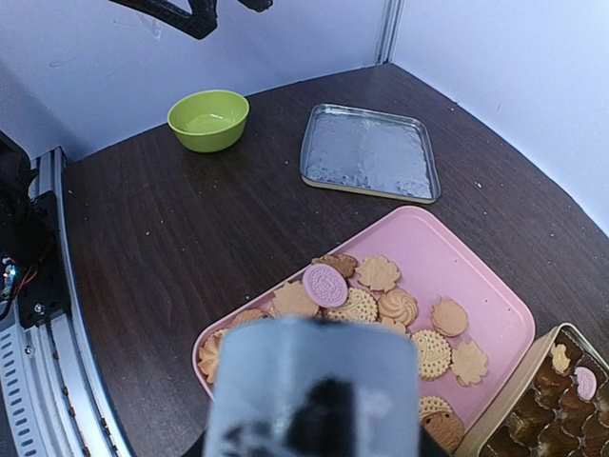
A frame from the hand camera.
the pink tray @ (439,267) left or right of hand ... right
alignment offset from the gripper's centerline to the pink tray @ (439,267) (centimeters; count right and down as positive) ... 14.1, 8.9
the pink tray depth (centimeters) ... 33.6
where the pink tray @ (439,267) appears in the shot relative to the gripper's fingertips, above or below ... above
